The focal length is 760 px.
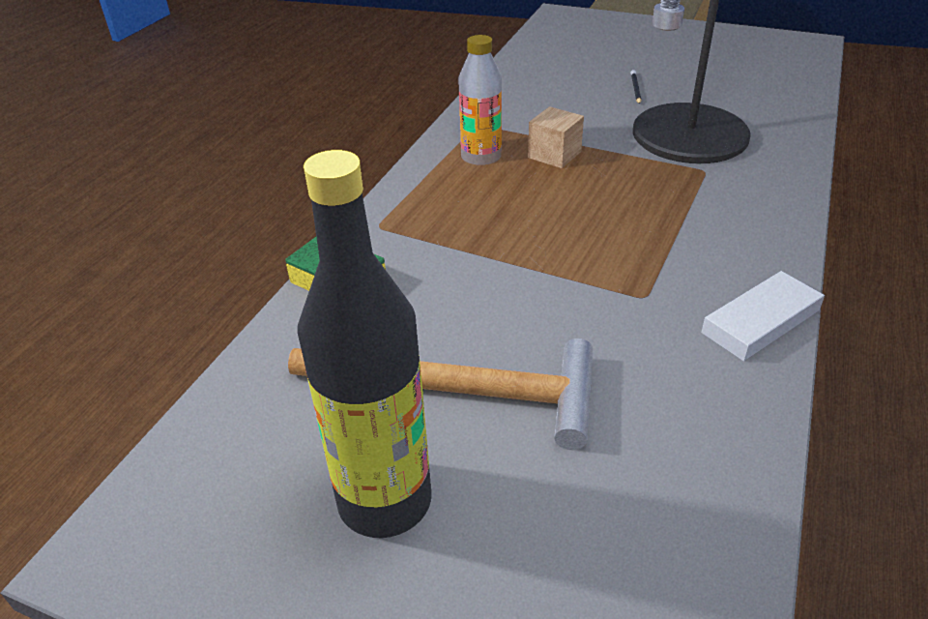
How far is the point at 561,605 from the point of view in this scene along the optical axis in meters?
0.538

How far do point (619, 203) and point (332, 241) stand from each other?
56.5 cm

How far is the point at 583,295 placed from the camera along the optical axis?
2.610 feet

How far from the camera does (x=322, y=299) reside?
0.455 metres

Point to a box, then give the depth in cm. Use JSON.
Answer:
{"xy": [762, 314], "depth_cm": 73.4}

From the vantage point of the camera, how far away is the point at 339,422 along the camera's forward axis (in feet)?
1.642

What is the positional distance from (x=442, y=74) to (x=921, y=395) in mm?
2129

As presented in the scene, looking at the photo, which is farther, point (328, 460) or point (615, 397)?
point (615, 397)

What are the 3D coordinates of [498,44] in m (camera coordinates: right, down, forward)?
(0.151, -1.164, 3.356)

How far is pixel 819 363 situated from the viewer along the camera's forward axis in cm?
181.7

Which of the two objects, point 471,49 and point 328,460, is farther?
point 471,49

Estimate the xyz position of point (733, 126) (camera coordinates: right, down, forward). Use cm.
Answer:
(36.5, -24.8, 103.7)

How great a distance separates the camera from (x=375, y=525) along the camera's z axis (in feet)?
1.878

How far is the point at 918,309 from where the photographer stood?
195.3 cm

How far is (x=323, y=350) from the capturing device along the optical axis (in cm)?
46.4

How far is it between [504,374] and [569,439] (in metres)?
0.084

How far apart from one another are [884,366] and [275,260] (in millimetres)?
1604

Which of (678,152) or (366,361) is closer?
(366,361)
